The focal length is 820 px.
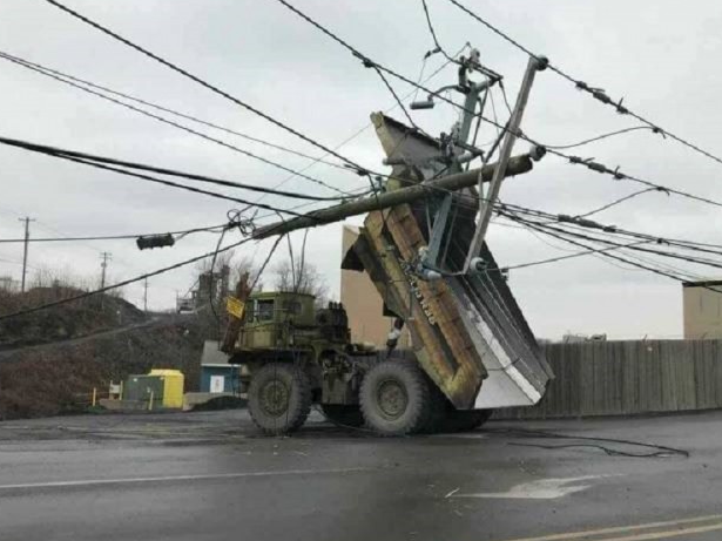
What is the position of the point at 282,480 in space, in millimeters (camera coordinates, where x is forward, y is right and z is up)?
(9776, -941, -2515)

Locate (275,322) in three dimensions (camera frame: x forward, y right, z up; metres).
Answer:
(17.89, -1.88, -1.13)

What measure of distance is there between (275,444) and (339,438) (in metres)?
1.92

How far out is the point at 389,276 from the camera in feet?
54.6

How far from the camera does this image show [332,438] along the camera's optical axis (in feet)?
53.9

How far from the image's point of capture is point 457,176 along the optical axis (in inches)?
622

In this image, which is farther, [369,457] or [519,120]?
[519,120]

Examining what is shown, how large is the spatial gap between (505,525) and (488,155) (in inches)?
387

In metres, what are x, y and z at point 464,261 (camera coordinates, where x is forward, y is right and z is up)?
(17.16, 2.17, 0.20)

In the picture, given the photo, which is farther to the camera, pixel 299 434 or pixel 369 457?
pixel 299 434

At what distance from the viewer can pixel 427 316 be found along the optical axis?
16038 mm

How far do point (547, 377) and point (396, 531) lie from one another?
10361mm

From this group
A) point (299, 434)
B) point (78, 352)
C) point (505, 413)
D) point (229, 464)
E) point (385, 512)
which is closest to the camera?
point (385, 512)

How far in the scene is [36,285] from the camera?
67.3 metres

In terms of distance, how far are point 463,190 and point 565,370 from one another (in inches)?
305

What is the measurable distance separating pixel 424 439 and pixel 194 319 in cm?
5508

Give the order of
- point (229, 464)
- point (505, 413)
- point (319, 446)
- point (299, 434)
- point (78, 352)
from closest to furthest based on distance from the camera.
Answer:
point (229, 464), point (319, 446), point (299, 434), point (505, 413), point (78, 352)

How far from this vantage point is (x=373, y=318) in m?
42.7

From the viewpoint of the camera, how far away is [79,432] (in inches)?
736

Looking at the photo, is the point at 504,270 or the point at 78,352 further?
the point at 78,352

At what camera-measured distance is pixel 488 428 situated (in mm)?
18862

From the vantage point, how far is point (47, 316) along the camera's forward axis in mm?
58302

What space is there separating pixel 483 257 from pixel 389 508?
10596 mm
